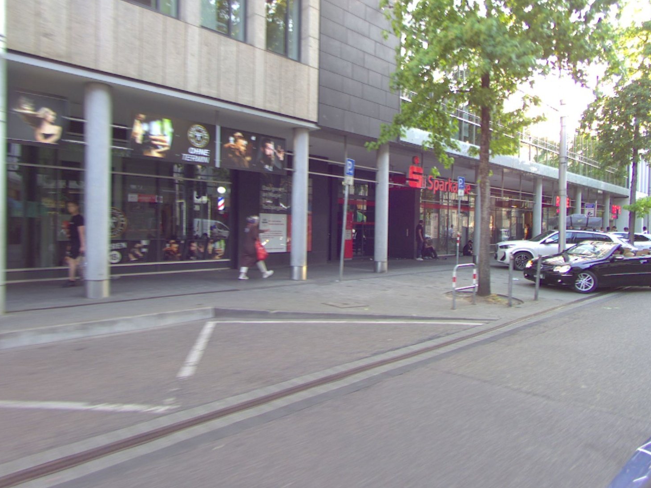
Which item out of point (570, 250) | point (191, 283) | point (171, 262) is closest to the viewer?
point (191, 283)

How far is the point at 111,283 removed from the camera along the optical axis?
9.46 m

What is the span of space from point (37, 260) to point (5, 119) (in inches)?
165

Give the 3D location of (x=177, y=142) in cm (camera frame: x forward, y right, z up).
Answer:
(894, -308, 204)

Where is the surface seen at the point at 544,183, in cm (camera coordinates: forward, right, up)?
(2646, 1266, 341)

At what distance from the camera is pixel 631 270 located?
1241 cm

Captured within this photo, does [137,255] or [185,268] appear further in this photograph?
[185,268]

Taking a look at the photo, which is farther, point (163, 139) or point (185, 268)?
point (185, 268)

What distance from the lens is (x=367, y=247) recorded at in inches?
887

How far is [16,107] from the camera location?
6.92 meters

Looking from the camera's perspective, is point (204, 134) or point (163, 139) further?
point (204, 134)

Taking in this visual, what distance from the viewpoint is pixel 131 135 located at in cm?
830

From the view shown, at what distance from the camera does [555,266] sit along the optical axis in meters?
12.3

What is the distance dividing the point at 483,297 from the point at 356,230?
504 inches

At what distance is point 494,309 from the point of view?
8.80 metres

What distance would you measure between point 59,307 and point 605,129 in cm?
2237

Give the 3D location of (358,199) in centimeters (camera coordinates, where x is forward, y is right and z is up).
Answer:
(1971, 146, 192)

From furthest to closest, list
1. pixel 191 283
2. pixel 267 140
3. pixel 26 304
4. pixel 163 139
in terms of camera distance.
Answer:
pixel 267 140, pixel 191 283, pixel 163 139, pixel 26 304

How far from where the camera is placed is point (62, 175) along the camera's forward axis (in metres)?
12.0

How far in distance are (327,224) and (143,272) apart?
23.0 ft

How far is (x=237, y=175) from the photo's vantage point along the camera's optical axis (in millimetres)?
13608

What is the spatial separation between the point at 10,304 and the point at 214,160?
4.67 m

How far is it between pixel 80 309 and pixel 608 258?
12.6 metres
